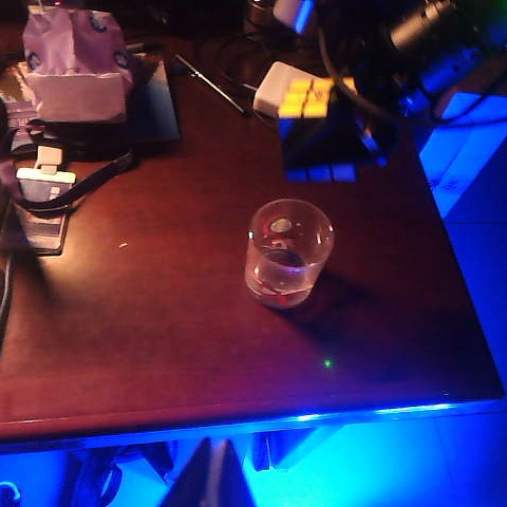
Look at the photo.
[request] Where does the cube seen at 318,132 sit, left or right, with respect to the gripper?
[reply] right
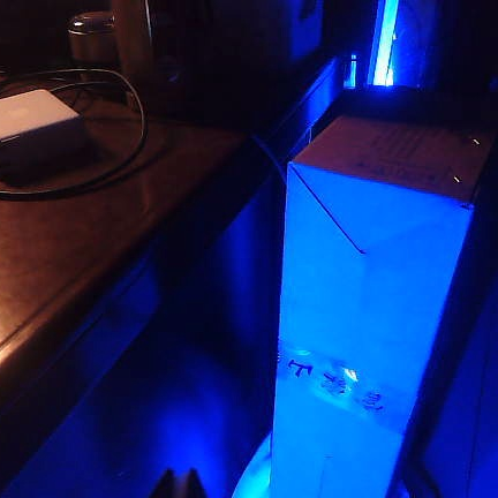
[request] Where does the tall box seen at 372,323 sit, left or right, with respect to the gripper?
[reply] right
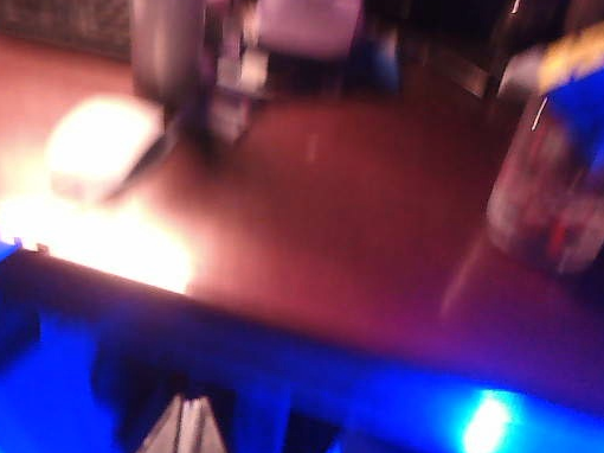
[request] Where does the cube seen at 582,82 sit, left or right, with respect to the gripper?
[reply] right
